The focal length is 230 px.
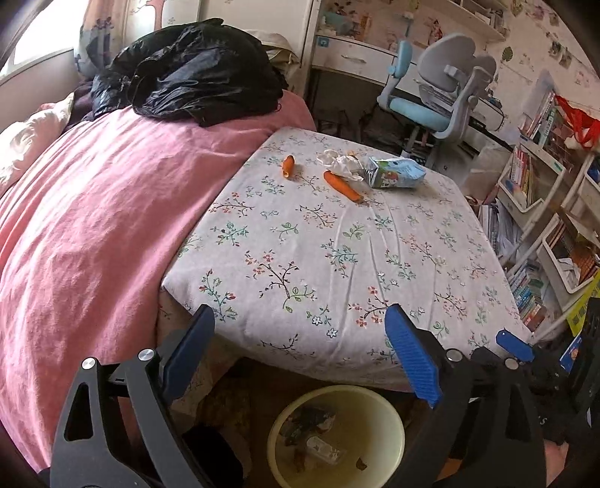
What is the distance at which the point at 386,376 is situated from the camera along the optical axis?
0.215 metres

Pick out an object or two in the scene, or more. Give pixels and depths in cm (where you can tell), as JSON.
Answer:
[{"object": "bed", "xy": [319, 263], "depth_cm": 24.8}, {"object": "pink blanket", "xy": [94, 225]}, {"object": "bottle", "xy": [324, 449]}, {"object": "bin", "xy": [390, 413], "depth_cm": 27.8}]

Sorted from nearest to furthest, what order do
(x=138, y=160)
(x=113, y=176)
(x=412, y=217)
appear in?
(x=113, y=176) < (x=138, y=160) < (x=412, y=217)

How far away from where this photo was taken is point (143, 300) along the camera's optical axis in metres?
0.173

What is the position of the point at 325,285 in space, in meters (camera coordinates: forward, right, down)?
(0.228, 0.027, 0.041)

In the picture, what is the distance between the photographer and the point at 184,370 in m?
0.070

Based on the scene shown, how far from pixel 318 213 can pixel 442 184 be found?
15.21 inches

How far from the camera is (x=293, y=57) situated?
0.809m

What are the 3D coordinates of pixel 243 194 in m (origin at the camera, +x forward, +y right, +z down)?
(0.308, -0.076, -0.069)

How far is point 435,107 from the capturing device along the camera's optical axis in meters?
0.718

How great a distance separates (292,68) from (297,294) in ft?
3.606

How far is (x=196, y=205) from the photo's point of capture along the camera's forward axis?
26.9 centimetres

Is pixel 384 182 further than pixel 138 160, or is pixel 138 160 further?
pixel 384 182

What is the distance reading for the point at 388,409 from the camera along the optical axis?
0.281 m

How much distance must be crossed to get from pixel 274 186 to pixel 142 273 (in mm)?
221

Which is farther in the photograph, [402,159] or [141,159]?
[402,159]

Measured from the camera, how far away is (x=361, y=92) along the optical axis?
1.380m

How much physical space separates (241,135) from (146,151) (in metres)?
0.181
